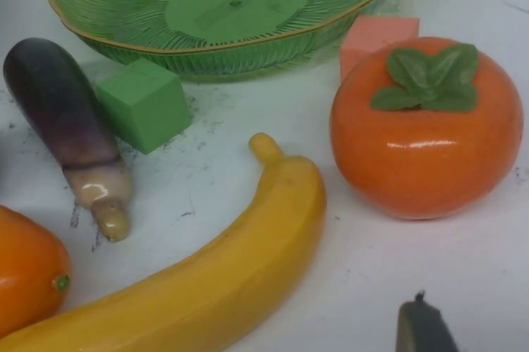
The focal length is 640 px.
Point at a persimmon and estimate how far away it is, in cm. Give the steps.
Location: (427, 106)
Edge pixels: (364, 197), (487, 56)
Apparent size = √((487 - 364)² + (197 - 56)²) = 187 px
Actual size ≈ 8.1 cm
Depth = focal length × actual size / apparent size = 640 × 8.1 / 187 = 27.7 cm
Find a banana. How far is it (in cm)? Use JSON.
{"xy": [111, 346], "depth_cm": 22.4}
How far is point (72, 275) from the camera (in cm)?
30.3
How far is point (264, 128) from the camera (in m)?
0.363
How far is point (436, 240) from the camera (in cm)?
28.5
